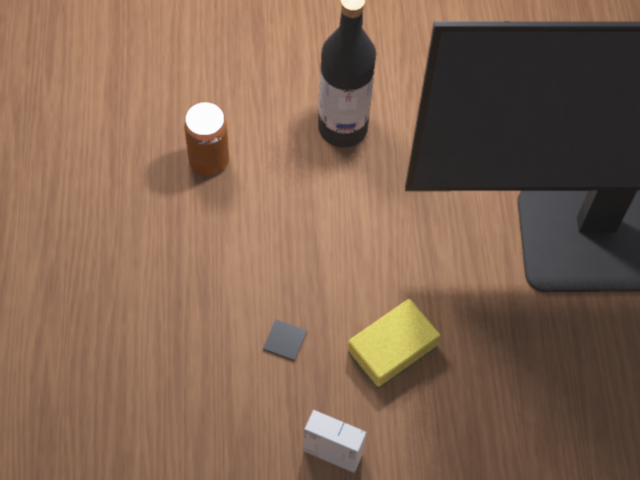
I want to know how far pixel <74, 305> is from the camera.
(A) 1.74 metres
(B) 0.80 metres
(A) 1.74 metres
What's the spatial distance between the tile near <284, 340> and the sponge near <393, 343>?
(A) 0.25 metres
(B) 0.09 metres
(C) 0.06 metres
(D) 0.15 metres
(D) 0.15 metres
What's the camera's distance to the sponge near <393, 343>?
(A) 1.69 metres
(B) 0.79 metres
(A) 1.69 metres
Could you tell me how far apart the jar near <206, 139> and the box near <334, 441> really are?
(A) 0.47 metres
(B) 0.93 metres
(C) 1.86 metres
(A) 0.47 metres
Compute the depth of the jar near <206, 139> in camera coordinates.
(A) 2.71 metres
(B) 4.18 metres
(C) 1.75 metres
(C) 1.75 metres
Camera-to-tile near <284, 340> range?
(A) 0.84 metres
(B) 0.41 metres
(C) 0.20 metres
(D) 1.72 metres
(D) 1.72 metres
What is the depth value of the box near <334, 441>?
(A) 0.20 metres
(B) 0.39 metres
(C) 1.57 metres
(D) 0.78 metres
(C) 1.57 metres
